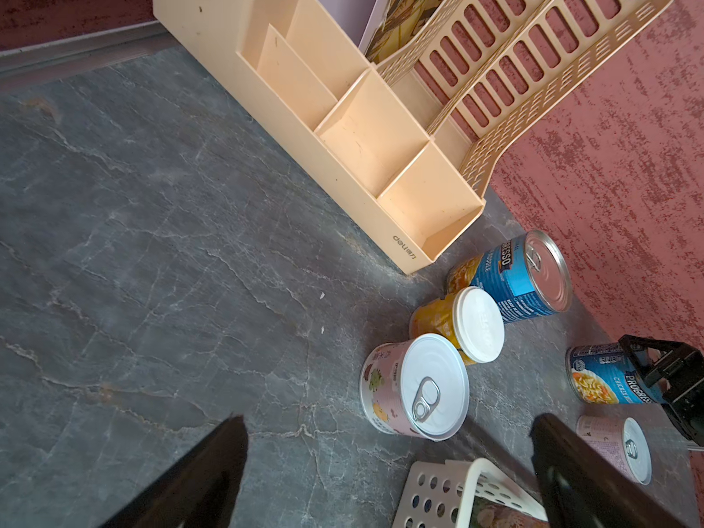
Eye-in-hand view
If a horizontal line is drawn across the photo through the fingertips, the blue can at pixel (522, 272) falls above it.
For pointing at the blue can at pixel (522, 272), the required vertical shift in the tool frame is down.
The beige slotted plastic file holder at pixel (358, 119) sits 30.4cm from the camera.
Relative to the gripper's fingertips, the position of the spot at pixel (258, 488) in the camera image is lower.
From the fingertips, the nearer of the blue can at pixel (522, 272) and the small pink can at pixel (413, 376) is the small pink can.
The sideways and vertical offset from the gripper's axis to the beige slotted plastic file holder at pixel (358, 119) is 3.1cm to the left and 7.2cm up.
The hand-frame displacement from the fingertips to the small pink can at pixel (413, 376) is 1.9cm to the right, 9.1cm down and 10.6cm forward.
